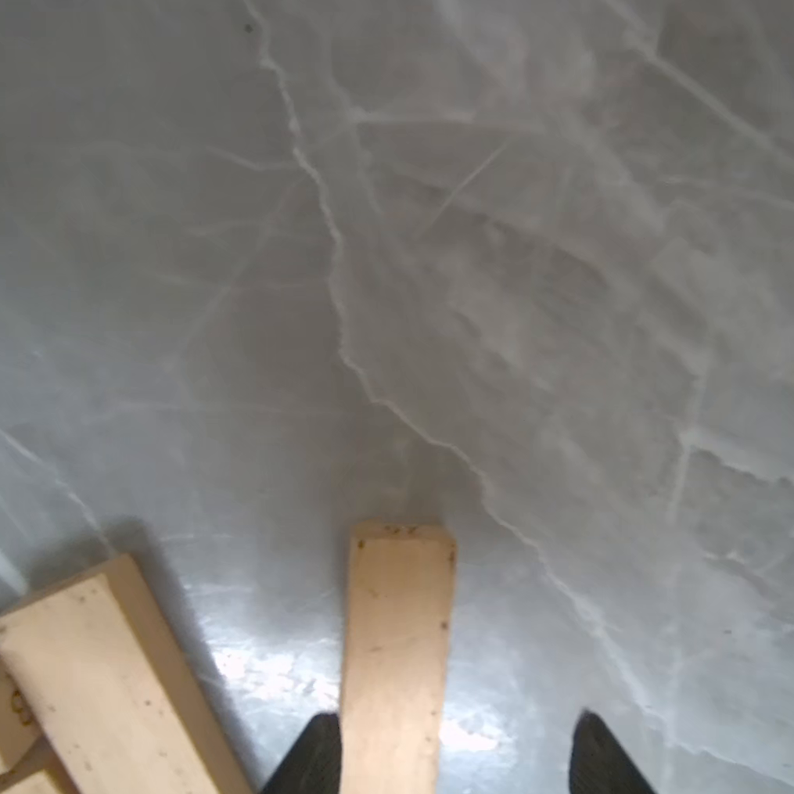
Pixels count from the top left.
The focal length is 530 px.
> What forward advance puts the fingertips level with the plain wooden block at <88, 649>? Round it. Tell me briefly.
2 centimetres ahead.
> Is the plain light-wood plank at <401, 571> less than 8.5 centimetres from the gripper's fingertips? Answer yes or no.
Yes
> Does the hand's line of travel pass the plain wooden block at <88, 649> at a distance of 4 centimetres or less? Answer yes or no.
No
